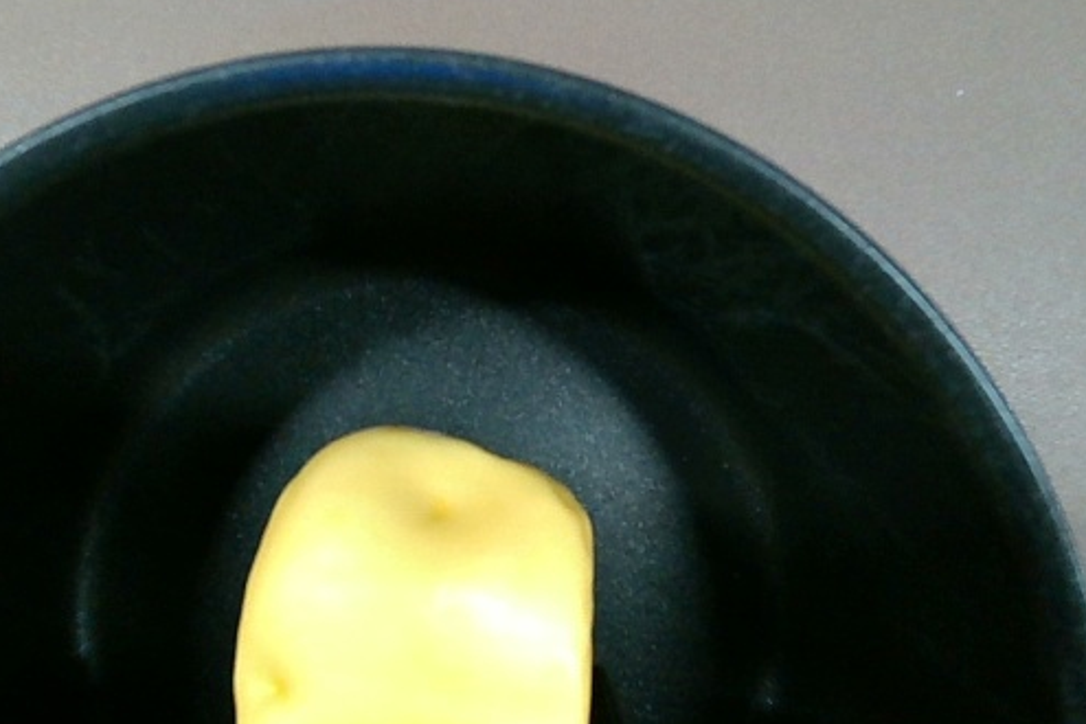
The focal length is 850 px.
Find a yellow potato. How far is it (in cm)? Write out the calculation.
Pixel: (411, 661)
Endpoints: (235, 675), (589, 675)
Apparent size = 589 - 235 = 354 px
Actual size: about 5.0 cm
Distance = focal length * actual size / apparent size = 850 * 5.0 / 354 = 12.0 cm
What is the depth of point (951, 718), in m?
0.119
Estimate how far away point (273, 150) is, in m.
0.112
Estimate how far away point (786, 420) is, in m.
0.153
